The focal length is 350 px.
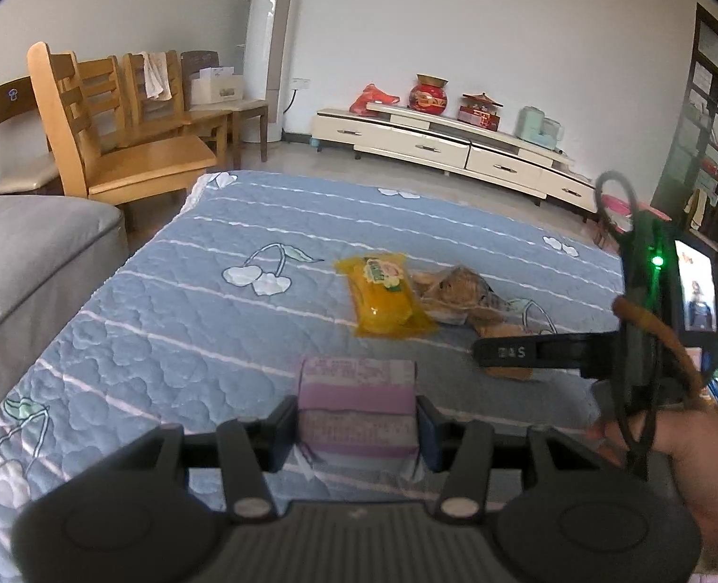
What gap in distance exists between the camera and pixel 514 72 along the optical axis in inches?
79.23

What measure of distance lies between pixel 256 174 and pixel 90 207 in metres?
0.322

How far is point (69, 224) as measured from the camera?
17.09 inches

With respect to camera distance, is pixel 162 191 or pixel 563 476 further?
pixel 162 191

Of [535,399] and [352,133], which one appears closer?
[535,399]

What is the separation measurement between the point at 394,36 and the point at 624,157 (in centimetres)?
194.5

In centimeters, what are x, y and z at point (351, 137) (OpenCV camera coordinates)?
(-5.6, -112.6, 243.1)

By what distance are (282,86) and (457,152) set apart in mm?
1570

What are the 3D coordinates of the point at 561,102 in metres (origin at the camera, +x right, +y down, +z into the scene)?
(1.452, -1.406, 2.007)

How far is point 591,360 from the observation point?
172 mm

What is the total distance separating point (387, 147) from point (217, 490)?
8.251 ft

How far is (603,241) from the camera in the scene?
1.774 metres

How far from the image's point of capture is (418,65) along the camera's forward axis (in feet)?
7.275

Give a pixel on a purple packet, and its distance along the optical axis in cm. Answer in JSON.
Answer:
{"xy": [357, 406], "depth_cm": 11.9}

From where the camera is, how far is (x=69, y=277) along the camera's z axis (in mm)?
424

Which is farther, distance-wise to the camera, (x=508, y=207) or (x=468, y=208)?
(x=508, y=207)

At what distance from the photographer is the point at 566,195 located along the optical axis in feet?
7.016

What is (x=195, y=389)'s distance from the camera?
0.195m
